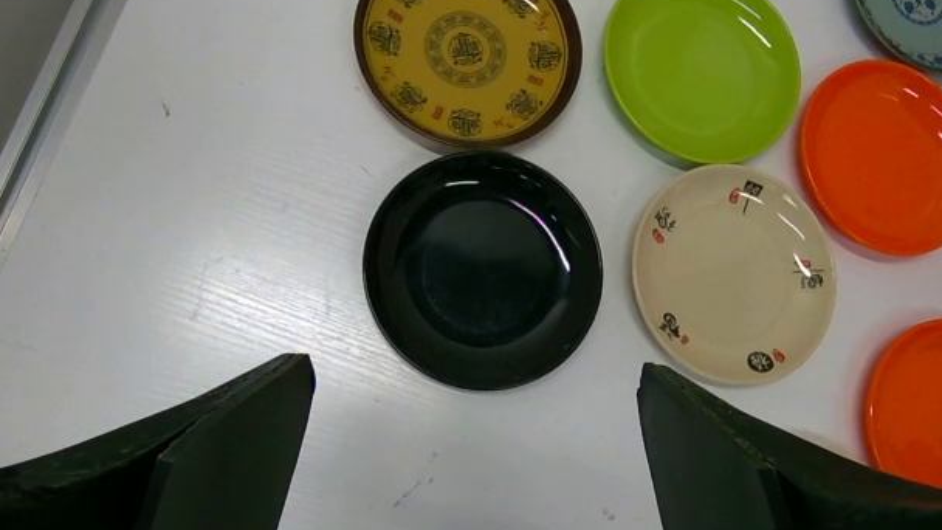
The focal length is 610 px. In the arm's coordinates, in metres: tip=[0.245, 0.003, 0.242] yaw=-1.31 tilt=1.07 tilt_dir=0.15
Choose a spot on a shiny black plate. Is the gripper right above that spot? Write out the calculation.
Shiny black plate: pixel (482, 270)
Where the gripper would land: (412, 397)
Offset right in the image ≈ 0.041 m
Offset up in the image ≈ 0.080 m
Image right, in the arm's axes = (cos(yaw), sin(yaw)) = (cos(-1.31), sin(-1.31)) = (0.258, -0.966)
Image up, in the arm's axes = (-sin(yaw), cos(yaw)) = (0.966, 0.258)
Move = offset right × image right + offset up × image up = 0.041 × (0.258, -0.966) + 0.080 × (0.966, 0.258) = (0.088, -0.019) m
New position = tip + move = (0.245, 0.003) + (0.088, -0.019) = (0.333, -0.016) m
Distance to move = √(0.088² + (-0.019)²) = 0.090 m
Lined up (within 0.02 m)? 0.090 ≥ 0.02, so no
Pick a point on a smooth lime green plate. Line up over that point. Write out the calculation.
Smooth lime green plate: pixel (701, 62)
Where the gripper would land: (412, 397)
Offset right in the image ≈ 0.198 m
Offset up in the image ≈ 0.242 m
Image right, in the arm's axes = (cos(yaw), sin(yaw)) = (cos(-1.31), sin(-1.31)) = (0.258, -0.966)
Image up, in the arm's axes = (-sin(yaw), cos(yaw)) = (0.966, 0.258)
Move = offset right × image right + offset up × image up = 0.198 × (0.258, -0.966) + 0.242 × (0.966, 0.258) = (0.285, -0.129) m
New position = tip + move = (0.245, 0.003) + (0.285, -0.129) = (0.530, -0.126) m
Distance to move = √(0.285² + (-0.129)²) = 0.313 m
Lined up to begin with (within 0.02 m)? 0.313 ≥ 0.02, so no
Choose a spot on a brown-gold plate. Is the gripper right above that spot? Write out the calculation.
Brown-gold plate: pixel (467, 41)
Where the gripper would land: (412, 397)
Offset right in the image ≈ 0.027 m
Offset up in the image ≈ 0.237 m
Image right, in the arm's axes = (cos(yaw), sin(yaw)) = (cos(-1.31), sin(-1.31)) = (0.258, -0.966)
Image up, in the arm's axes = (-sin(yaw), cos(yaw)) = (0.966, 0.258)
Move = offset right × image right + offset up × image up = 0.027 × (0.258, -0.966) + 0.237 × (0.966, 0.258) = (0.236, 0.035) m
New position = tip + move = (0.245, 0.003) + (0.236, 0.035) = (0.481, 0.038) m
Distance to move = √(0.236² + 0.035²) = 0.239 m
Lined up (within 0.02 m)? 0.239 ≥ 0.02, so no
